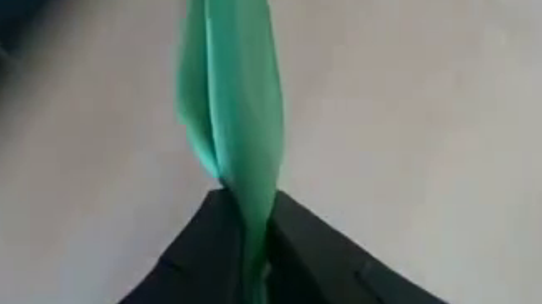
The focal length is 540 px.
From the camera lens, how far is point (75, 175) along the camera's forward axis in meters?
0.170

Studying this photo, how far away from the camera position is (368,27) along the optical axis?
19.1cm

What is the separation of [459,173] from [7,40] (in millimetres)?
158

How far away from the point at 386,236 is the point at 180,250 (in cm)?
10.9

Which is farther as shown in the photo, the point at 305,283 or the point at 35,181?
the point at 35,181

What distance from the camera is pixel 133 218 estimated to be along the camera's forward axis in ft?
0.553

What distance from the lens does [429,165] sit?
0.181 metres

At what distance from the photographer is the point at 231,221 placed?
0.089 m

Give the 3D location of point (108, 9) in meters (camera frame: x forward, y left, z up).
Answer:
(0.185, 0.058, 0.051)

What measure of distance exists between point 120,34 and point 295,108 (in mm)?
66

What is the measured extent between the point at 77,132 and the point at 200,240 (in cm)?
10.9

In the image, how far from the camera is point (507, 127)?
0.612 feet

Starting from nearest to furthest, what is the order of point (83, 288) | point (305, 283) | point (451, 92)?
point (305, 283) → point (83, 288) → point (451, 92)

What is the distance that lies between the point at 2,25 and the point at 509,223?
180 millimetres

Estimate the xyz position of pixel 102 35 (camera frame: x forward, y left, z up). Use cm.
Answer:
(18.2, 6.0, 4.1)

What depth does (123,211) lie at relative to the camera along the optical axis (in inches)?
6.64

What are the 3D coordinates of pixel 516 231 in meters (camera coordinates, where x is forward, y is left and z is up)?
(0.179, -0.073, -0.024)

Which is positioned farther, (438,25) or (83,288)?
(438,25)

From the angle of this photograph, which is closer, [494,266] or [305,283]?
[305,283]

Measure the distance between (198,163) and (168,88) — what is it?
0.028 m

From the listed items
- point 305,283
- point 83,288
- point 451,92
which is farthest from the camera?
point 451,92

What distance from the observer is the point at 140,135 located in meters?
0.175

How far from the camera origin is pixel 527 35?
7.68 inches
